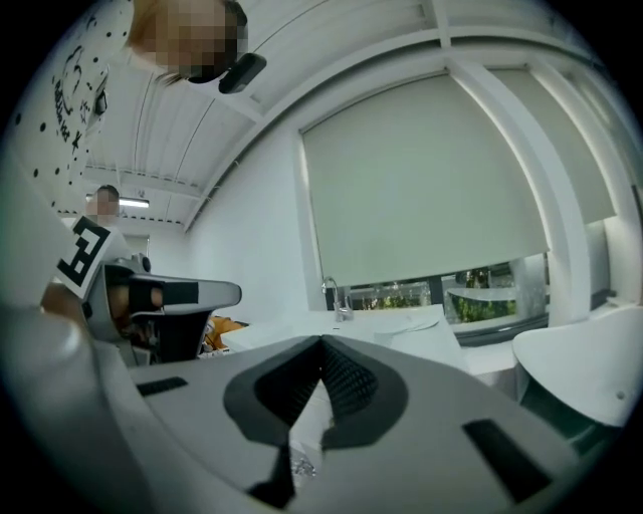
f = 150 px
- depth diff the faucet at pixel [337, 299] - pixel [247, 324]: -0.53 m
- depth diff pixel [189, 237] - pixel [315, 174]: 1.76 m
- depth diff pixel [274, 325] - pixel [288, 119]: -0.33 m
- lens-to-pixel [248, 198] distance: 1.42 m
